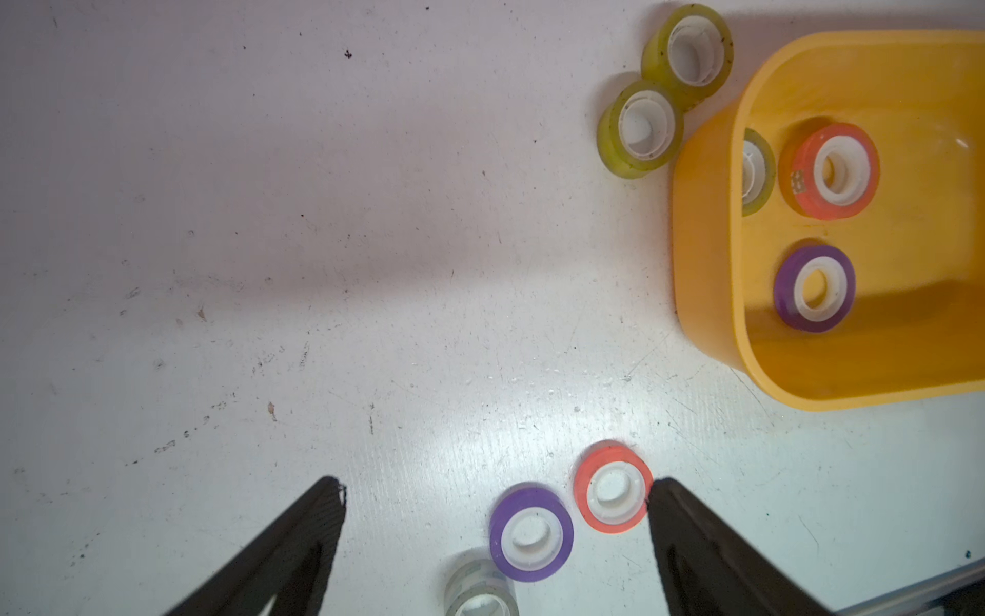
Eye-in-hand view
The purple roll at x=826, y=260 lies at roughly 22.3 cm from the camera.
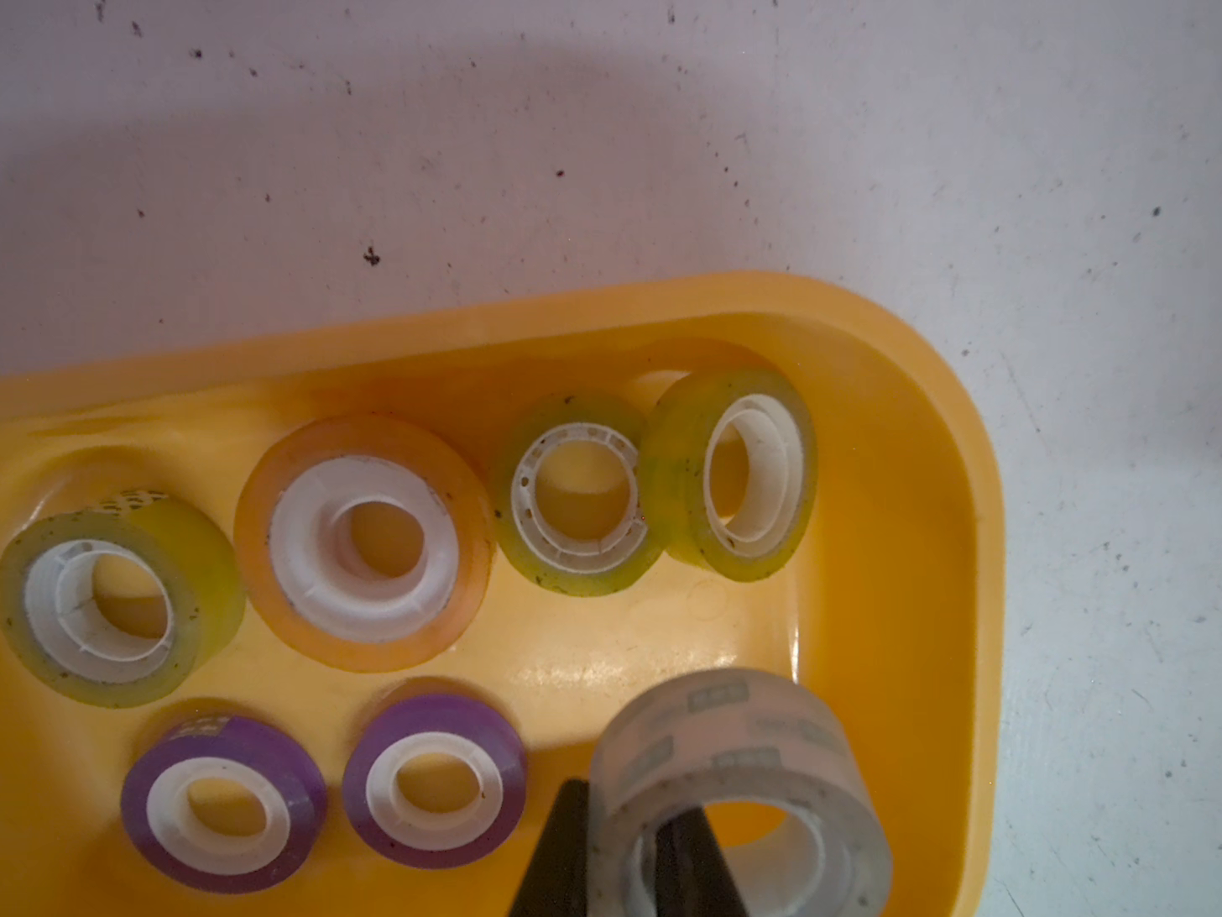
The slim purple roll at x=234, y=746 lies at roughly 15.9 cm from the camera.
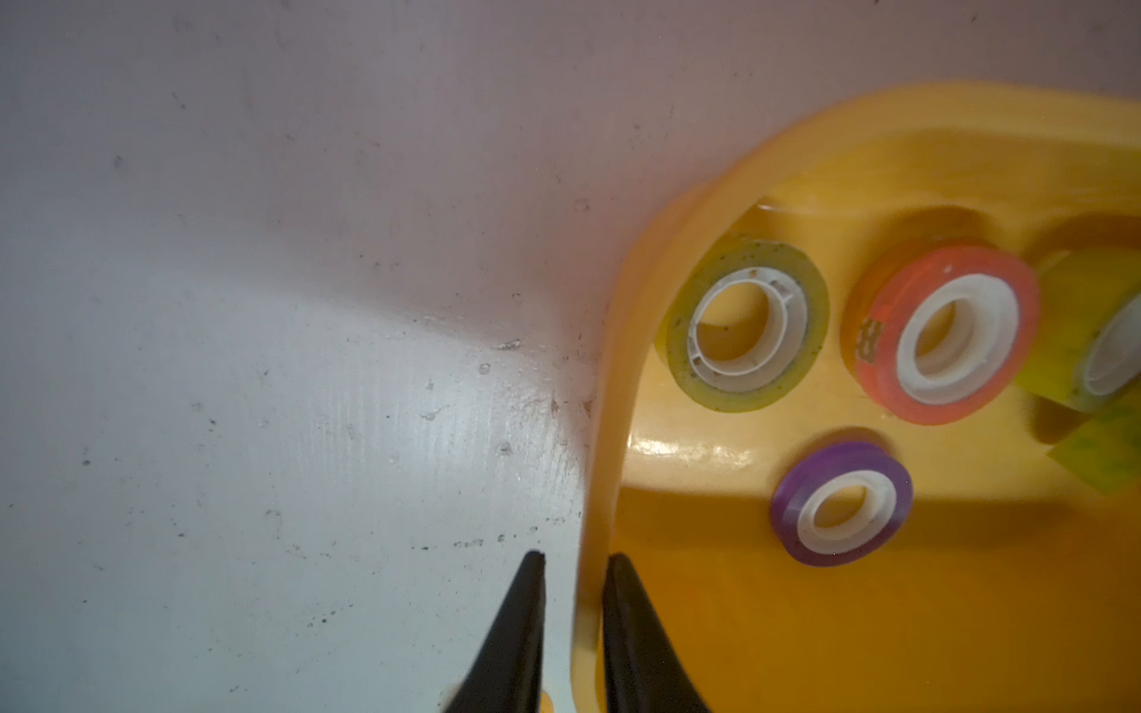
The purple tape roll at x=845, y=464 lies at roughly 15.2 cm from the camera.
